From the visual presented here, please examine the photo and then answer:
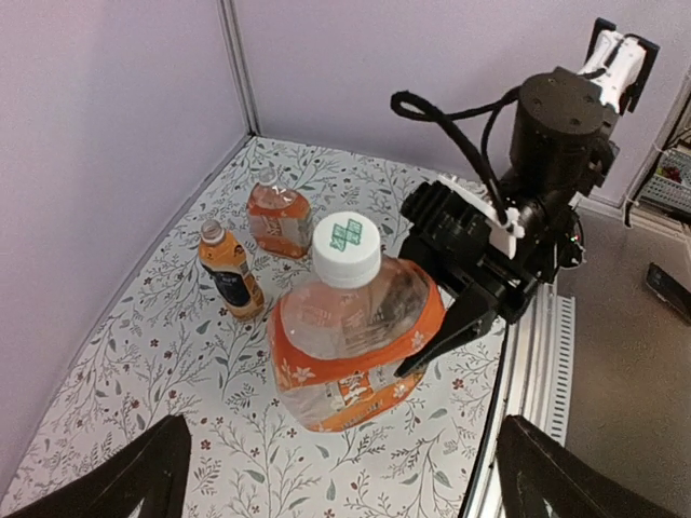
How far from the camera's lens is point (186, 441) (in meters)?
0.093

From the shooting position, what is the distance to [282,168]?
0.861 m

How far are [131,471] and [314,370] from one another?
0.130 metres

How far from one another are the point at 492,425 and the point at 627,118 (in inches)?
26.44

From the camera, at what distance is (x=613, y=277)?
62.0 centimetres

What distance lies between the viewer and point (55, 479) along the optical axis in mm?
419

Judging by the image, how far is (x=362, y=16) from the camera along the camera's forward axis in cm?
66.4

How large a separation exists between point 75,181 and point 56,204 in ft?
0.171

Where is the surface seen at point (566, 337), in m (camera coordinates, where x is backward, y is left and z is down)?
(-0.554, -0.393, 0.145)

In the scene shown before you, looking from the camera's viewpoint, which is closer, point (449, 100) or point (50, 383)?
point (50, 383)

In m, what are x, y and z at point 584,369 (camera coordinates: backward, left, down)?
(-0.514, -0.413, 0.197)

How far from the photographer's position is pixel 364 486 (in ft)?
1.444

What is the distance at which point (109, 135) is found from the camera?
557mm

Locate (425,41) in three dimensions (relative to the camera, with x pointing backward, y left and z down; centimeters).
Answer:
(-65.9, -17.2, -43.8)

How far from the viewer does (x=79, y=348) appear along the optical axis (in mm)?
580

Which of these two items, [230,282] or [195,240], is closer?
[230,282]

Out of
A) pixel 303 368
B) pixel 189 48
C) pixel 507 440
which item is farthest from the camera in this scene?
pixel 189 48

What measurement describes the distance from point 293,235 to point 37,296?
478mm

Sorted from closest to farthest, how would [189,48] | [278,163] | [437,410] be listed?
1. [437,410]
2. [189,48]
3. [278,163]

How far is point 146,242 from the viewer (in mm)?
726

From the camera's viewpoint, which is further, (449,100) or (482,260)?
(449,100)

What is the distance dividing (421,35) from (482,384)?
66.8 centimetres

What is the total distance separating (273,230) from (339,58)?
43.5 cm
